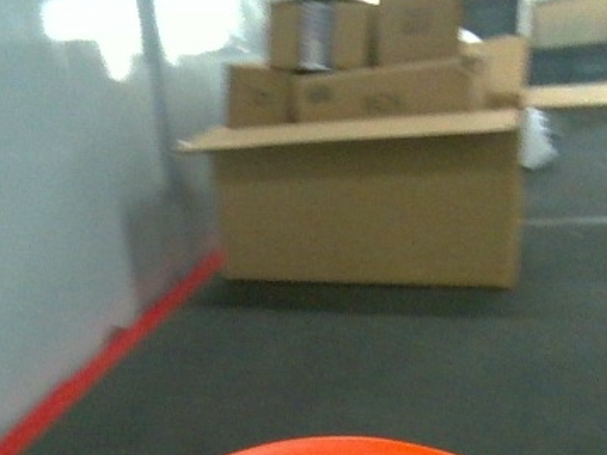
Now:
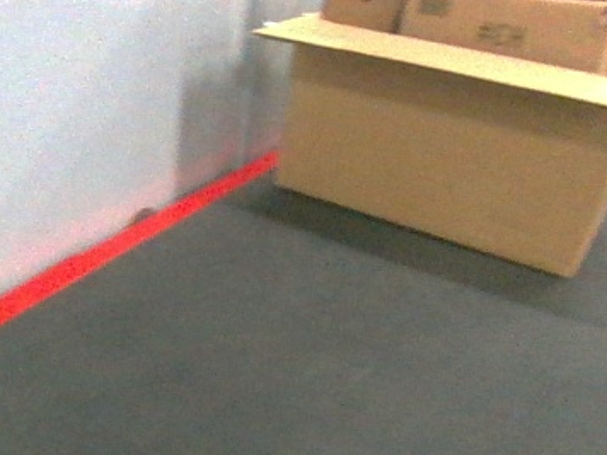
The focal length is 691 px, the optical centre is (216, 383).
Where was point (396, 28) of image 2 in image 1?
[293, 119]
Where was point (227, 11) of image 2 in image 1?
[144, 143]
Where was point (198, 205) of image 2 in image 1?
[161, 314]
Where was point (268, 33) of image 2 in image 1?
[186, 149]
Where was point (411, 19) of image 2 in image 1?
[303, 109]
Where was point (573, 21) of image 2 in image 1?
[438, 77]
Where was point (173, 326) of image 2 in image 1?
[175, 416]
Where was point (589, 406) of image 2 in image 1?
[569, 381]
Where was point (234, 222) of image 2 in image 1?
[199, 319]
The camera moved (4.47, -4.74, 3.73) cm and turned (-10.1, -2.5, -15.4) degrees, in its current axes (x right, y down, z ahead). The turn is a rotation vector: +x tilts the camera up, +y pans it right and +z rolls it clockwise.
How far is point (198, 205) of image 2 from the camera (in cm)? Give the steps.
In image 1: (161, 314)
Lens distortion: small
Corrected for the turn = (161, 314) rotated by (10.1, 2.5, 15.4) degrees = (227, 181)
Shift in x = 227 - 198 = 29 px
Pixels from centre = 227 - 216 = 11 px
Depth = (focal length · move right - pixels from centre · move ahead) / shift = (691 · 4.47 - 11 · 3.73) / 29 = (3088.77 - 41.03) / 29 = 3047.74 / 29 = 105.1 cm
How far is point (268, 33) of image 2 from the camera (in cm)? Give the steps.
In image 1: (186, 149)
Lens distortion: small
Corrected for the turn = (186, 149) rotated by (10.1, 2.5, 15.4) degrees = (300, 9)
Shift in x = 300 - 268 = 32 px
Pixels from centre = 300 - 216 = 84 px
Depth = (focal length · move right - pixels from centre · move ahead) / shift = (691 · 4.47 - 84 · 3.73) / 32 = (3088.77 - 313.32) / 32 = 2775.45 / 32 = 86.7 cm
